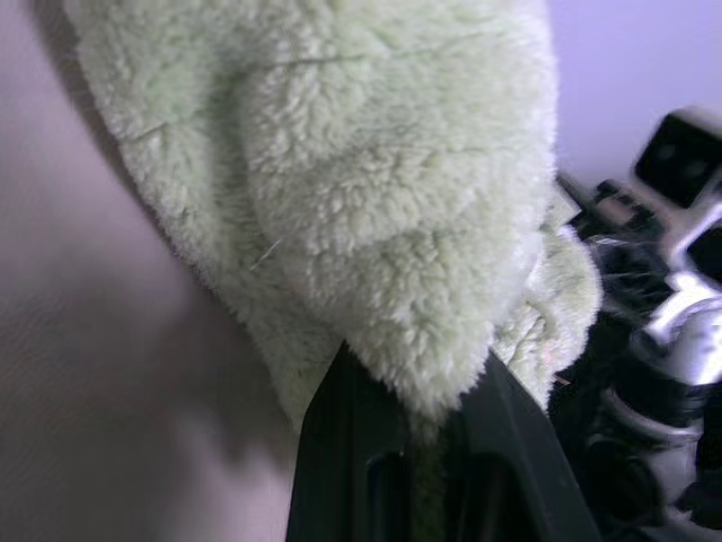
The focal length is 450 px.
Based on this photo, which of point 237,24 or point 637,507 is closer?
point 237,24

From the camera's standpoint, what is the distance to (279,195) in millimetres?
70

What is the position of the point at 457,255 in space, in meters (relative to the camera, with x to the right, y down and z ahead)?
(0.014, -0.002, 0.064)

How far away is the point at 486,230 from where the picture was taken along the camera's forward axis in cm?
6.7

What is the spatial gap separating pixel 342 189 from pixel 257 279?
0.030 meters

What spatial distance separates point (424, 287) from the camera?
0.063m

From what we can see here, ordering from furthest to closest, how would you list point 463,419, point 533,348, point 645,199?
point 645,199, point 533,348, point 463,419

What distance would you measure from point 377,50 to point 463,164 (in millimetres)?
20

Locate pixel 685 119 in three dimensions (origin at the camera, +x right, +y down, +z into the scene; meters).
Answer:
(0.163, -0.077, 0.222)

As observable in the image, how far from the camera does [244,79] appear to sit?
0.223 feet

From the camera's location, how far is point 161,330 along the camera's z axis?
3.60 inches

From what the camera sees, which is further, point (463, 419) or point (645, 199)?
point (645, 199)

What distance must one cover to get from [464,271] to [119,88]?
0.196 ft

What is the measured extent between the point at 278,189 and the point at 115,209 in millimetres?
31

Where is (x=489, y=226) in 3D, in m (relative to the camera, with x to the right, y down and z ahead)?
(0.019, -0.007, 0.068)

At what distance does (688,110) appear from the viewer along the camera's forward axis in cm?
22.5

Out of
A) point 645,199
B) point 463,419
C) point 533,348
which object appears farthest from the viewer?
point 645,199

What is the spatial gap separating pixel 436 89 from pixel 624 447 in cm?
34.4

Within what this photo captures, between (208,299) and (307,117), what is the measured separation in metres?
0.046

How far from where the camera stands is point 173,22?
0.065 m

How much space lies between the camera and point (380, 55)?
64 mm

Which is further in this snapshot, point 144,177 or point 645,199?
point 645,199

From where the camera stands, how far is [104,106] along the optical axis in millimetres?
70
